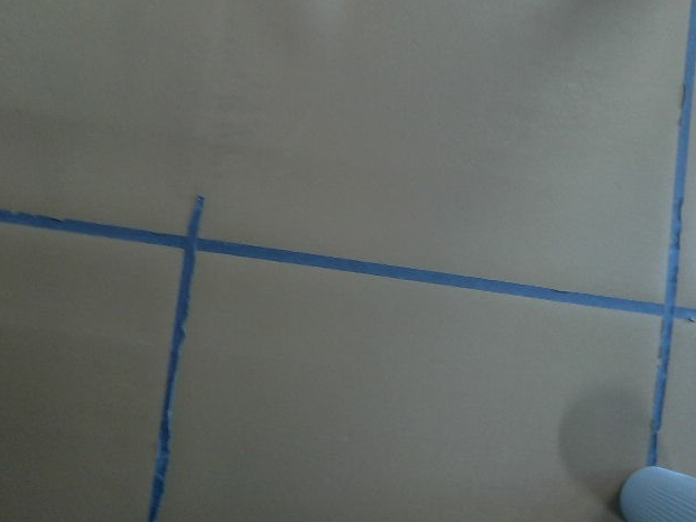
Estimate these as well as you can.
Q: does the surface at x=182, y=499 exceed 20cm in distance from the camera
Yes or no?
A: Yes.
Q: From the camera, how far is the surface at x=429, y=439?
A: About 42.1cm.
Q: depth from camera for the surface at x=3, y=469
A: About 39.0cm.
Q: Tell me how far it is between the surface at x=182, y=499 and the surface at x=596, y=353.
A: About 35.6cm.
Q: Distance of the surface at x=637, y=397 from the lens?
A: About 43.9cm.
